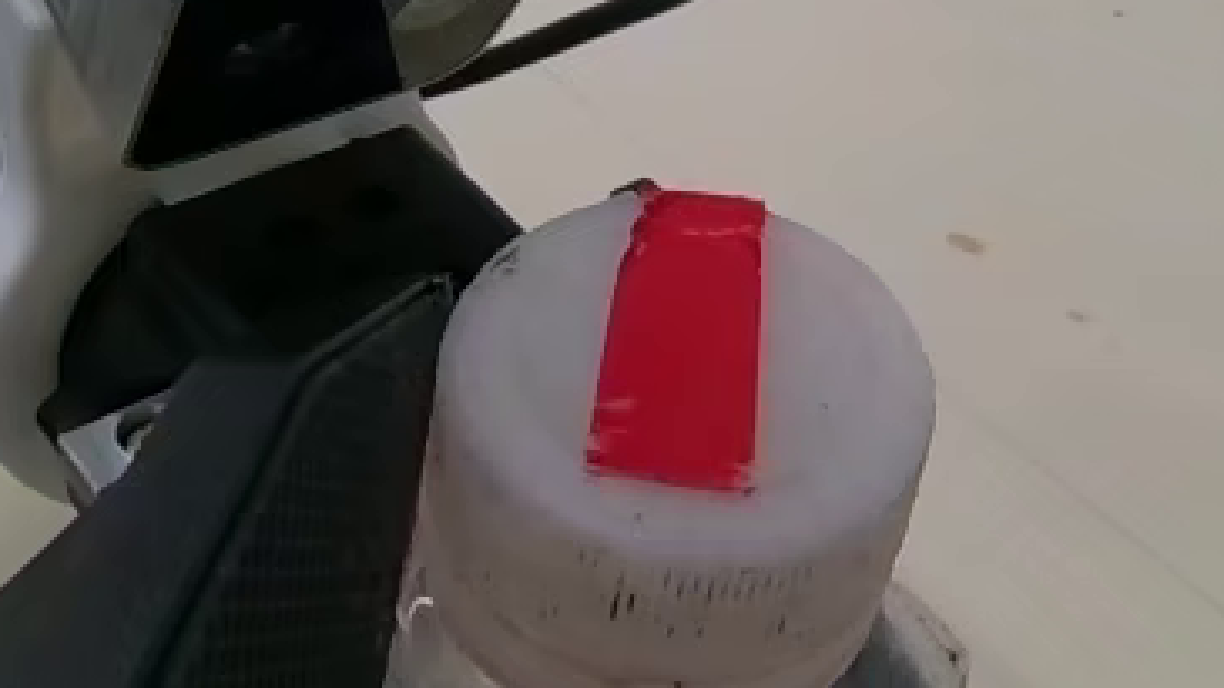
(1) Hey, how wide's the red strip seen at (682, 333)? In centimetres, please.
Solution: 1.2 cm or so.
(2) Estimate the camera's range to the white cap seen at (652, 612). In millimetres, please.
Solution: Maybe 94 mm.
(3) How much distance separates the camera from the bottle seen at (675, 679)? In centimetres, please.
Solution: 9.8 cm.
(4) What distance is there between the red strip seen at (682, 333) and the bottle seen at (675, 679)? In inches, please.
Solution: About 1.0 in, straight-line.
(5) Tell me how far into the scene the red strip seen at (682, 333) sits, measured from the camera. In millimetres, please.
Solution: That's 103 mm.
